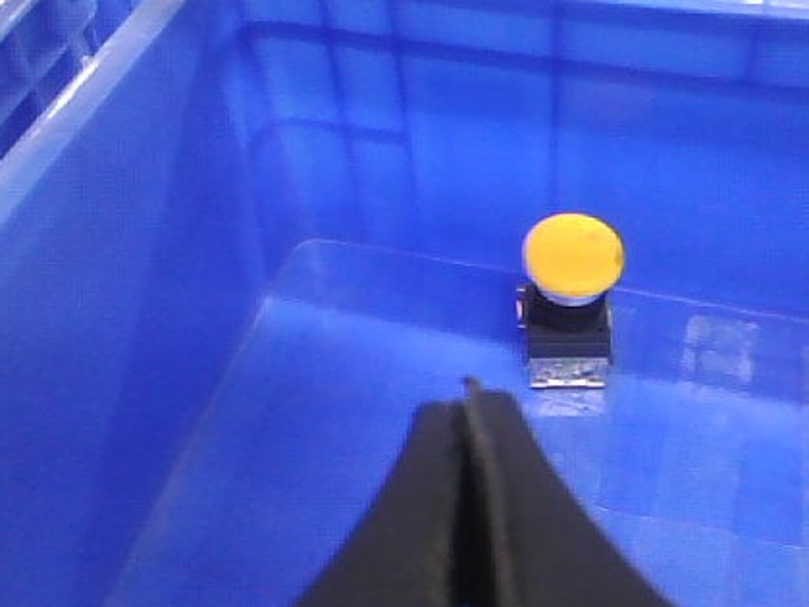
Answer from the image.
Does the yellow button @ <573, 251> fit in 0.01 m of space side to side? (yes/no)
No.
Where along the depth axis is the yellow button @ <573, 251>, counting from the camera? In m, please. Digits only.
0.344
